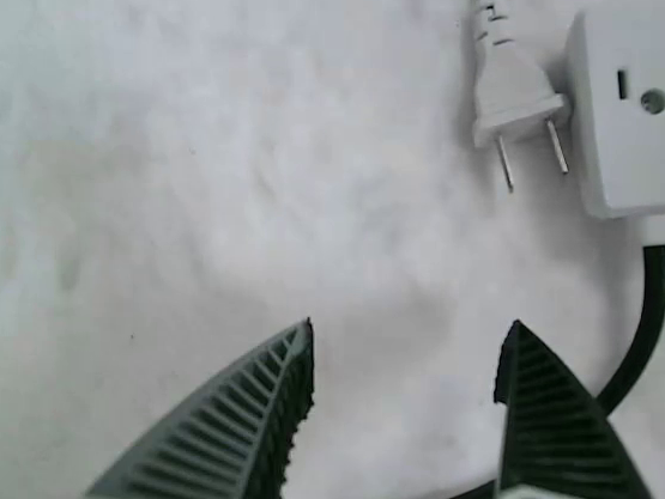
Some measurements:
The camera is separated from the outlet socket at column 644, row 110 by 0.110 metres.
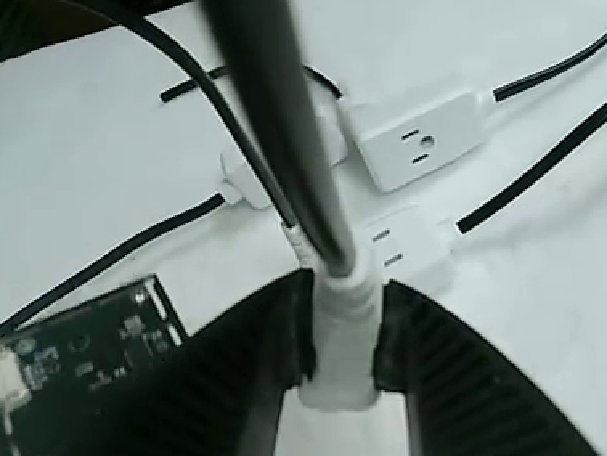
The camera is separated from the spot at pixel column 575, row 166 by 0.263 metres.
